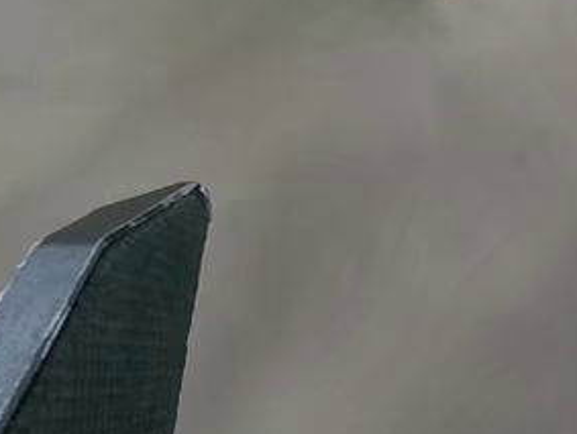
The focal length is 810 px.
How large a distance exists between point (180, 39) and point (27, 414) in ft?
0.270

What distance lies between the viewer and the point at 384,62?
0.419 ft

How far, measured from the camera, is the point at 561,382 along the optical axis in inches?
3.79

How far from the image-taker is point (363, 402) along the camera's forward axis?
101 mm

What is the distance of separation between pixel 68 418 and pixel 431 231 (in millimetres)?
59

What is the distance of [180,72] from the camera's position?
0.131 metres

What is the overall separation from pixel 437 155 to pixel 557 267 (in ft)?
0.081

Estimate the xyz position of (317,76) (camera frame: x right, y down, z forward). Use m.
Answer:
(0.005, -0.022, 0.128)

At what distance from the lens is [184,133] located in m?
0.125

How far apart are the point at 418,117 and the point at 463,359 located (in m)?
0.039

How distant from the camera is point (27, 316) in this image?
7.0 cm

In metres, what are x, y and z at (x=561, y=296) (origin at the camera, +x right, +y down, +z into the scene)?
(0.036, 0.011, 0.104)

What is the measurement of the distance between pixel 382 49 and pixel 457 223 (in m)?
0.033

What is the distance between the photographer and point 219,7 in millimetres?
136

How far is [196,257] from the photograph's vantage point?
0.318ft

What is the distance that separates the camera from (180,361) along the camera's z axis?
91 millimetres

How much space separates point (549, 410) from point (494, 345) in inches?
0.45

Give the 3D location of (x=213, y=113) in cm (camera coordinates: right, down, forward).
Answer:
(-1.1, -1.6, 12.7)
